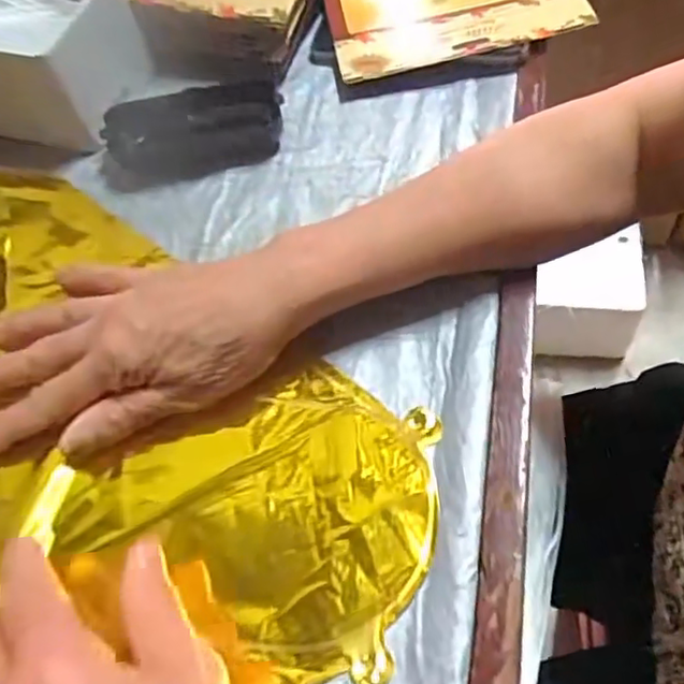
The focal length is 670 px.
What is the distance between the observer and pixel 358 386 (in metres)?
0.38

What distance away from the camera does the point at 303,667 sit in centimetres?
31.7

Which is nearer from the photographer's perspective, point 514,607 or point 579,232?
point 514,607

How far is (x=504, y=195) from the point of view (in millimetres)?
341

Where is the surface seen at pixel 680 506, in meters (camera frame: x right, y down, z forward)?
(0.181, 0.088, 0.337)

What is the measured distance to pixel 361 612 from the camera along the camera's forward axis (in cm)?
32.0

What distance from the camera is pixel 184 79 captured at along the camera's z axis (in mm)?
509

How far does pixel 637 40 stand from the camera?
31.68 inches

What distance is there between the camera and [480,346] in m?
0.36

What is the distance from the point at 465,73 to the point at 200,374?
288mm

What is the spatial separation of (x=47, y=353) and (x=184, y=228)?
0.11 meters

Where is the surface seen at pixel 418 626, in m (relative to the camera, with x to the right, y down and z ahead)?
(0.038, 0.125, 0.311)

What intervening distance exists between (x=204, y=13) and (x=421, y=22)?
6.04 inches

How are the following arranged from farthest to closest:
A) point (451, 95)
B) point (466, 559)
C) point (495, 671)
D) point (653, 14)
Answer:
1. point (653, 14)
2. point (451, 95)
3. point (466, 559)
4. point (495, 671)

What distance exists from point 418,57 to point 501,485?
0.32 meters

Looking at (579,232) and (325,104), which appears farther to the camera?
(325,104)

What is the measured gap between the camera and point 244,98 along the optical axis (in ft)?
1.56

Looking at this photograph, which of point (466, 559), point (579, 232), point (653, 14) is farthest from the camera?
point (653, 14)

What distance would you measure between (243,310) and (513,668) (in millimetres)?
207

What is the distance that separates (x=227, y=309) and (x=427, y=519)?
14.3 cm

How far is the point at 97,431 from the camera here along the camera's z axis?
376 mm

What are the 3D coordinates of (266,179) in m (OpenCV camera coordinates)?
(-0.045, -0.109, 0.459)

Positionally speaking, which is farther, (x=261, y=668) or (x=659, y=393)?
(x=659, y=393)
